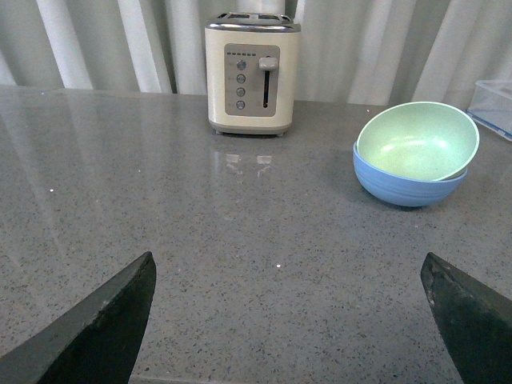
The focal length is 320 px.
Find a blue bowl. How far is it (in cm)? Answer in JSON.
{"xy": [388, 187], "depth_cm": 38.5}
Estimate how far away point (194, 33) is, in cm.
72.1
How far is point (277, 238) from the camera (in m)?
0.356
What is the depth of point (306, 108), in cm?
74.9
